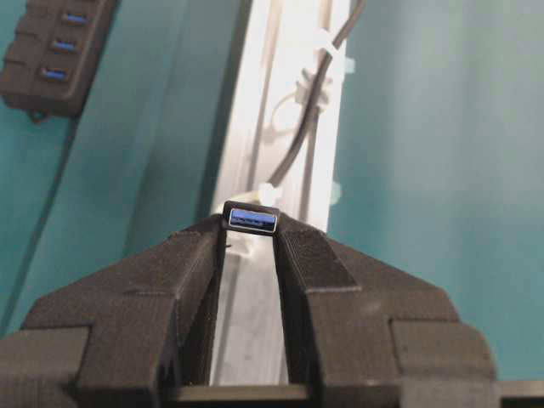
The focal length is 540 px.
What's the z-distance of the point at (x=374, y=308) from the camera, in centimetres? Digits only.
8.0
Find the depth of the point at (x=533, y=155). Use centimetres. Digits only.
33.2
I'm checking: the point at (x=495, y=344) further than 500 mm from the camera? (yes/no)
no
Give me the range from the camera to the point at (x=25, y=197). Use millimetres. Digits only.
294
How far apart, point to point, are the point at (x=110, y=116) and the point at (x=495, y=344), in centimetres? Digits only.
24.7
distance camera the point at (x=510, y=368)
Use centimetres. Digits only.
27.9
